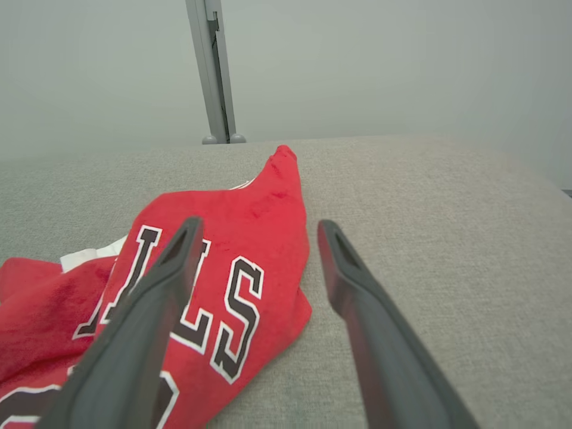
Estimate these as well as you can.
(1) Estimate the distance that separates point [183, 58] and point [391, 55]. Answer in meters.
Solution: Between point [183, 58] and point [391, 55], the distance is 0.436 meters.
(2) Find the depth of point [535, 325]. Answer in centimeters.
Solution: From the viewpoint of this photo, point [535, 325] is 20.6 centimeters away.
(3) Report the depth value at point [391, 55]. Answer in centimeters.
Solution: Measured from the camera, point [391, 55] is 60.8 centimeters away.
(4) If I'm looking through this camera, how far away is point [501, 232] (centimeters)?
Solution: The camera is separated from point [501, 232] by 27.2 centimeters.
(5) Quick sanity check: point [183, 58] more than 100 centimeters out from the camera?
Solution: No
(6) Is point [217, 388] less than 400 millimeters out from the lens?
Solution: Yes
